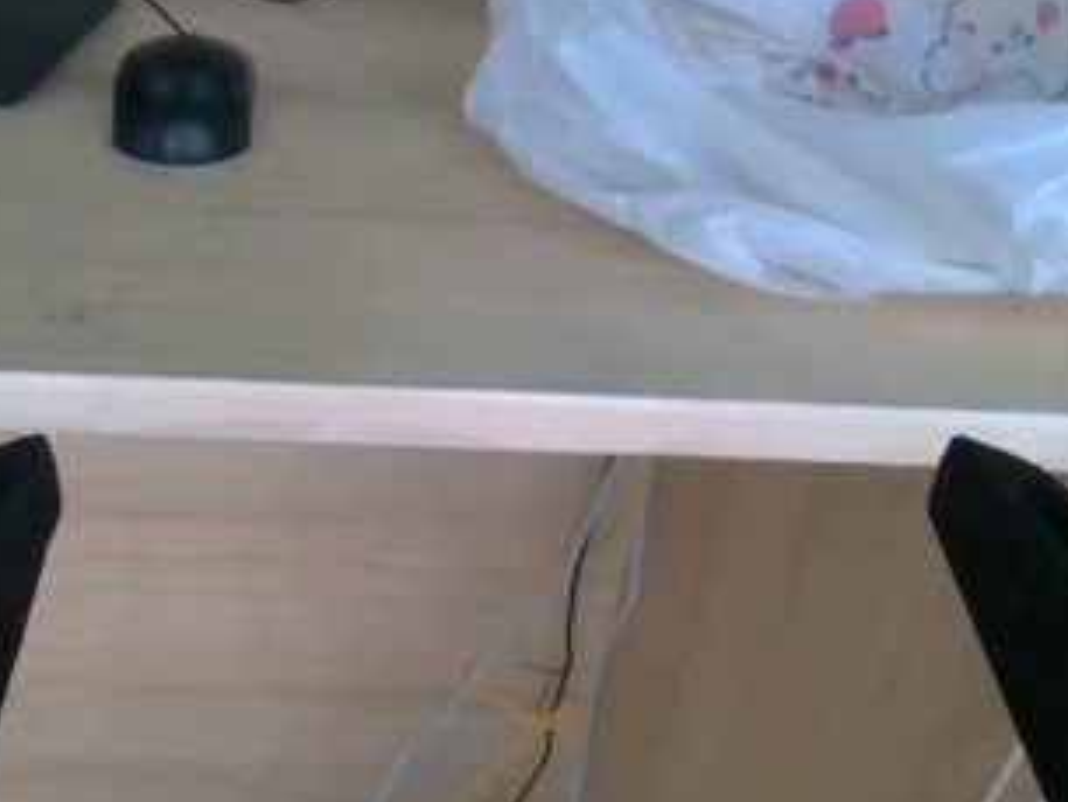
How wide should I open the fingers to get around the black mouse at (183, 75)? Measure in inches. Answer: 2.1
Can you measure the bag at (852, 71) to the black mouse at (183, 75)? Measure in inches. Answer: 12.9
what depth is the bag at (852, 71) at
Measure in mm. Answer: 551
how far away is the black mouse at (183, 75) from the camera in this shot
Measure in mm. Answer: 430
